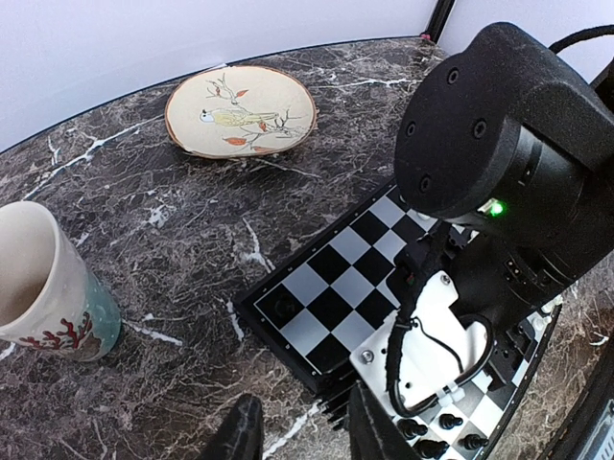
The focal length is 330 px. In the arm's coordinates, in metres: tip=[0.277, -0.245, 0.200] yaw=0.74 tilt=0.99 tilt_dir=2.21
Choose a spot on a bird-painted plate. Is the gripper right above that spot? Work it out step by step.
Bird-painted plate: at (237, 110)
Where the gripper would land: (271, 413)
Offset right in the image ≈ -0.061 m
Offset up in the image ≈ 0.359 m
Image right, in the arm's axes = (cos(yaw), sin(yaw)) = (cos(0.74), sin(0.74)) = (0.738, 0.674)
Image up, in the arm's axes = (-sin(yaw), cos(yaw)) = (-0.674, 0.738)
Move = offset right × image right + offset up × image up = -0.061 × (0.738, 0.674) + 0.359 × (-0.674, 0.738) = (-0.287, 0.224) m
New position = tip + move = (0.277, -0.245) + (-0.287, 0.224) = (-0.010, -0.021) m
Length of the move = √((-0.287)² + 0.224²) = 0.364 m
Lined up (within 0.02 m)? 0.364 ≥ 0.02, so no
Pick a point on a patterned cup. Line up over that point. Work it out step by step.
Patterned cup: at (59, 310)
Where the gripper would land: (271, 413)
Offset right in the image ≈ -0.141 m
Offset up in the image ≈ 0.042 m
Image right, in the arm's axes = (cos(yaw), sin(yaw)) = (cos(0.74), sin(0.74)) = (0.738, 0.674)
Image up, in the arm's axes = (-sin(yaw), cos(yaw)) = (-0.674, 0.738)
Move = offset right × image right + offset up × image up = -0.141 × (0.738, 0.674) + 0.042 × (-0.674, 0.738) = (-0.132, -0.064) m
New position = tip + move = (0.277, -0.245) + (-0.132, -0.064) = (0.145, -0.309) m
Length of the move = √((-0.132)² + (-0.064)²) = 0.147 m
Lined up before moving (within 0.02 m)? 0.147 ≥ 0.02, so no
